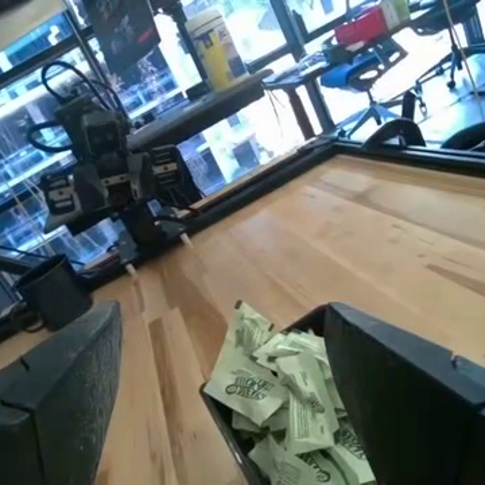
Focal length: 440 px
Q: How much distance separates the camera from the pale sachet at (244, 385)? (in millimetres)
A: 289
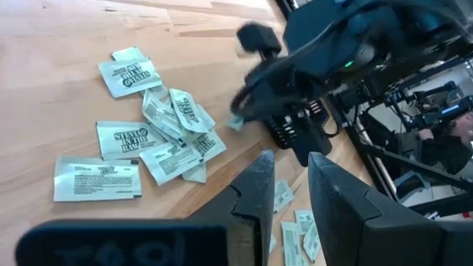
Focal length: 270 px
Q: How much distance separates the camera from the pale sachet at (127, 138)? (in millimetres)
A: 250
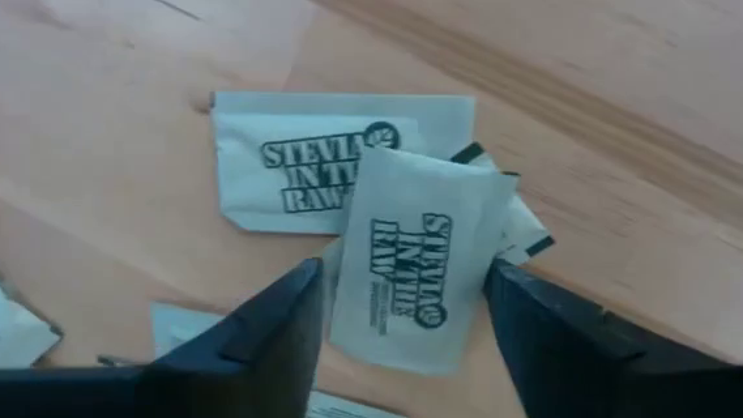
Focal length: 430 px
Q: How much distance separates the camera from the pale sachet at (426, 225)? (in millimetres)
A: 98
